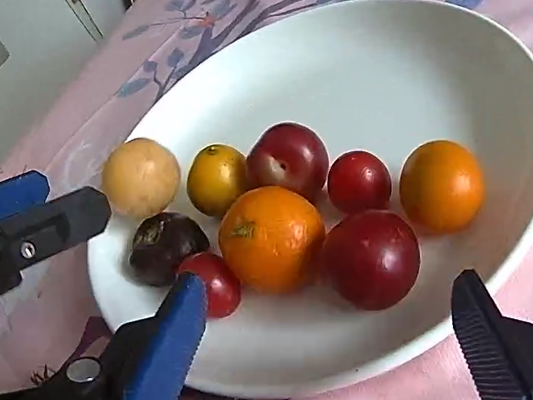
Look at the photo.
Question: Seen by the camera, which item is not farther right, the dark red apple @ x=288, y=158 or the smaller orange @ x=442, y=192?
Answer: The dark red apple

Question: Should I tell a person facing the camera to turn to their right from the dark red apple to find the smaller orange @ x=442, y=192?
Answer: No

